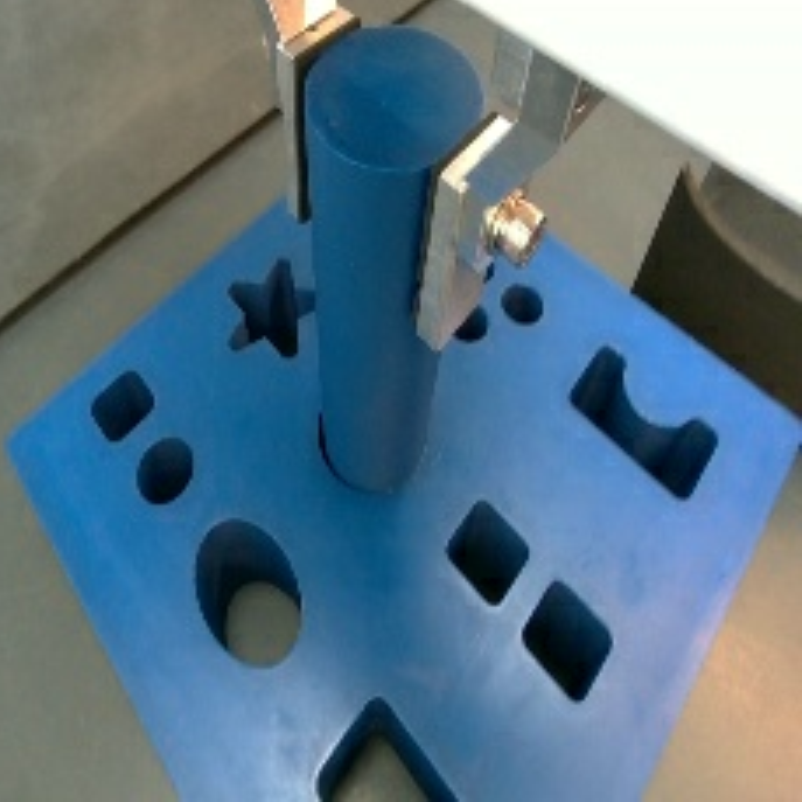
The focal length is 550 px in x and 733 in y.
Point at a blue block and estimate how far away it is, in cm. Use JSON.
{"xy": [478, 639], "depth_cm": 17.9}
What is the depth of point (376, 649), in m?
0.179
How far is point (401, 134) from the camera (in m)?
0.116
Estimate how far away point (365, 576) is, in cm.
19.1
